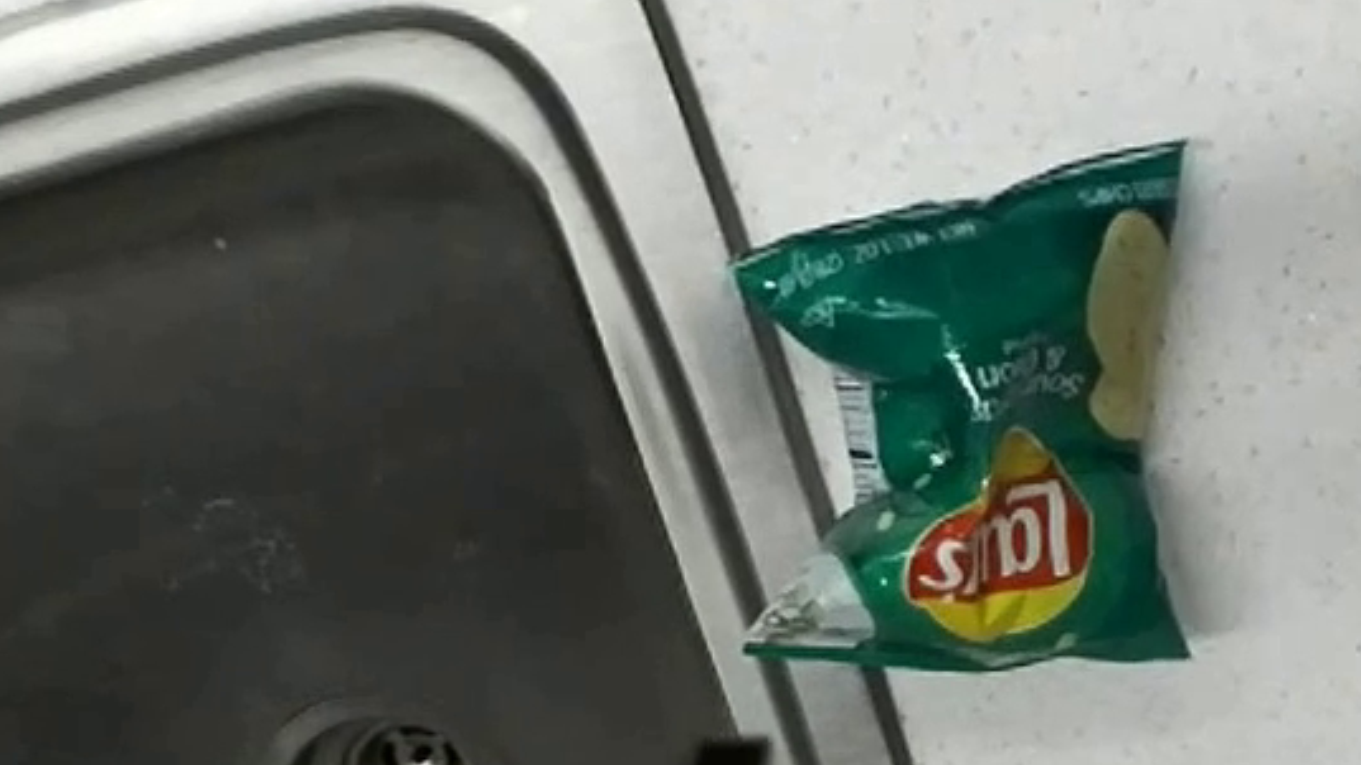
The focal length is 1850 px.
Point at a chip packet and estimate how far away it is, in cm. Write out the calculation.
Location: (1035, 355)
Opposite edges: (958, 202), (978, 672)
Apparent span = √((978 − 958)² + (672 − 202)²) = 470 px
True span ≈ 12.8 cm
Depth = focal length × true span ÷ apparent span = 1850 × 12.8 ÷ 470 = 50.4 cm
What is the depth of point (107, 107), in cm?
50.5
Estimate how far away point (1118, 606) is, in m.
0.522
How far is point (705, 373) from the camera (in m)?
0.537
